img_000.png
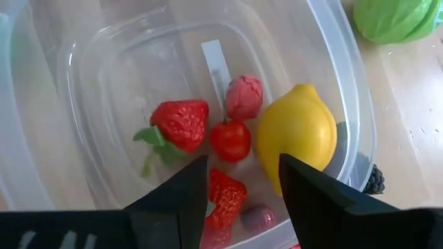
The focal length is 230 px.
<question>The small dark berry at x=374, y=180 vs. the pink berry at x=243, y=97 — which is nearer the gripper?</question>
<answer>The pink berry</answer>
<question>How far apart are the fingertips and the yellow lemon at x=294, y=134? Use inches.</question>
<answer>Around 1.1 in</answer>
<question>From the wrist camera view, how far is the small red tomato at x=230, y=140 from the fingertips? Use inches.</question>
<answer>Around 0.8 in</answer>
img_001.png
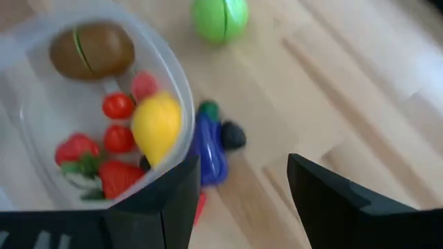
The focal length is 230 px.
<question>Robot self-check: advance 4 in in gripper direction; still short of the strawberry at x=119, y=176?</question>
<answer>No</answer>
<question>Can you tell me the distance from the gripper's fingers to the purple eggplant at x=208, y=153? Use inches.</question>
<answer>Around 3.0 in</answer>
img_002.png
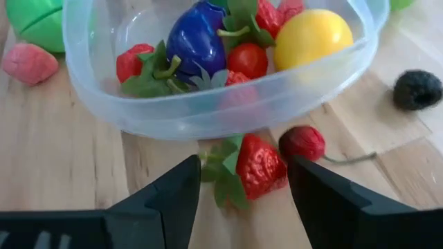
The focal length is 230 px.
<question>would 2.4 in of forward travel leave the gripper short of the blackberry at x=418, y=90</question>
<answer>No</answer>
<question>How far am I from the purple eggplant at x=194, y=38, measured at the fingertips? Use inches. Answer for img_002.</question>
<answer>Around 2.9 in</answer>
